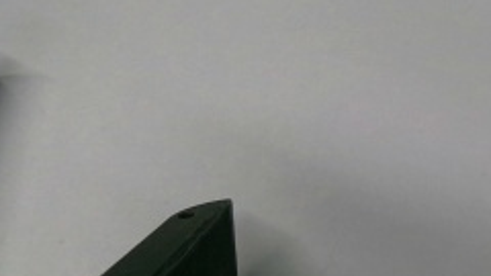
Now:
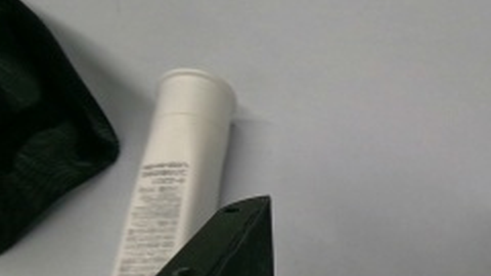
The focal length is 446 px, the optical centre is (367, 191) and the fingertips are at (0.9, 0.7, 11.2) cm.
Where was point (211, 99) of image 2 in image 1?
out of view
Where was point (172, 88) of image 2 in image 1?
out of view
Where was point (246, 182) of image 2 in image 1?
[8, 150]
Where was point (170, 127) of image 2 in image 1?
out of view
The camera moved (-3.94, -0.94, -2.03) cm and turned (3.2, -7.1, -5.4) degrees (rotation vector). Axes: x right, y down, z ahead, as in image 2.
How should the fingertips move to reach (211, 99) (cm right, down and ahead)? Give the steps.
Match in image 1: out of view, so can't triangulate
Estimated depth ≈ 14.3 cm
Right of the camera = (x − centre x) × depth / focal length = (211 − 367) × 14.3 / 446 = -5.0 cm
Down from the camera = (y − centre y) × depth / focal length = (99 − 191) × 14.3 / 446 = -2.9 cm
Offset = (right, down, depth) − fingertips = (-5.0, -2.9, 14.3) − (0.9, 0.7, 11.2) = (-5.9, -3.6, 3.1) cm
Is that point where the fingertips would close? no
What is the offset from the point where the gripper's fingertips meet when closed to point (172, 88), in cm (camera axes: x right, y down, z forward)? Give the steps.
Match in image 1: out of view, so can't triangulate
Estimated depth ≈ 14.1 cm
Right of the camera = (x − centre x) × depth / focal length = (172 − 367) × 14.1 / 446 = -6.2 cm
Down from the camera = (y − centre y) × depth / focal length = (88 − 191) × 14.1 / 446 = -3.3 cm
Offset = (right, down, depth) − fingertips = (-6.2, -3.3, 14.1) − (0.9, 0.7, 11.2) = (-7.1, -4.0, 2.9) cm
Is that point where the fingertips would close? no
